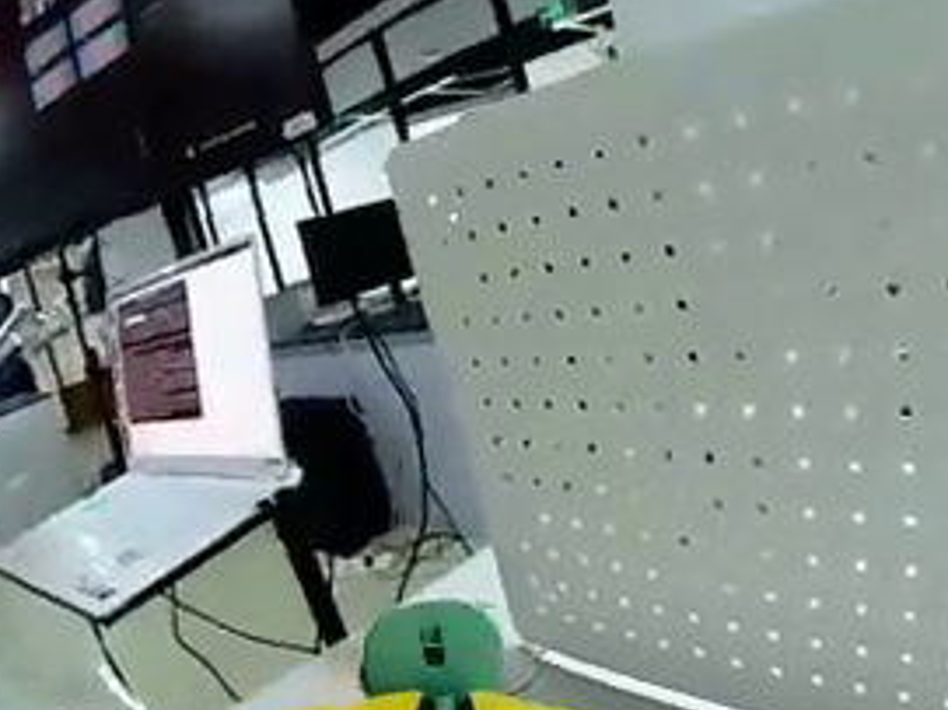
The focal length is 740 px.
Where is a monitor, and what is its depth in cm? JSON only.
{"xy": [194, 372], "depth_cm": 80.0}
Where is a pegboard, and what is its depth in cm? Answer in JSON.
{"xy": [900, 442], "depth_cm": 26.5}
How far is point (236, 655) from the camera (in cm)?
207.0
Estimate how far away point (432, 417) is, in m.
2.46
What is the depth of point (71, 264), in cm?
391.2
